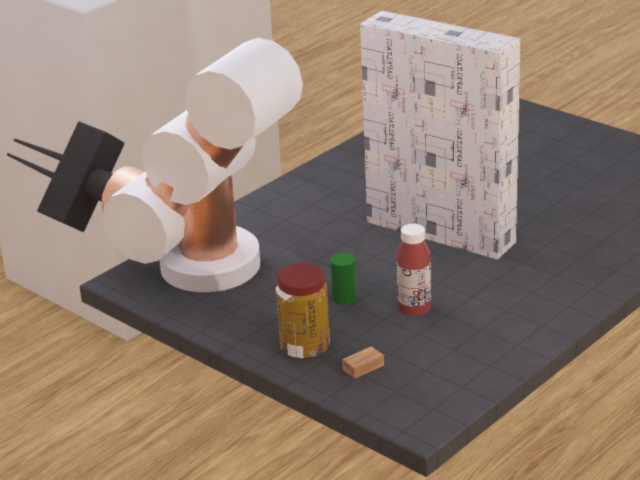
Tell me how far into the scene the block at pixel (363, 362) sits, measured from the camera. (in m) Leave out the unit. 1.87
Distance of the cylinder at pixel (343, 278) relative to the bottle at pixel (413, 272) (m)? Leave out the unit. 0.10
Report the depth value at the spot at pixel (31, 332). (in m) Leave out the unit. 3.37
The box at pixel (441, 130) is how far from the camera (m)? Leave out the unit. 2.06
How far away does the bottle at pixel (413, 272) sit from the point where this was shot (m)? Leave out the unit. 1.96
